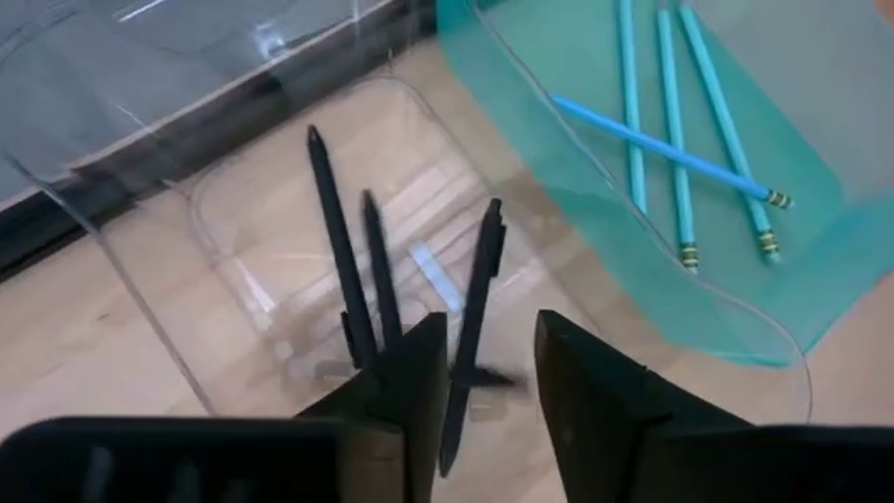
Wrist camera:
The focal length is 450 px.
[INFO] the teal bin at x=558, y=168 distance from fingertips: 178 mm
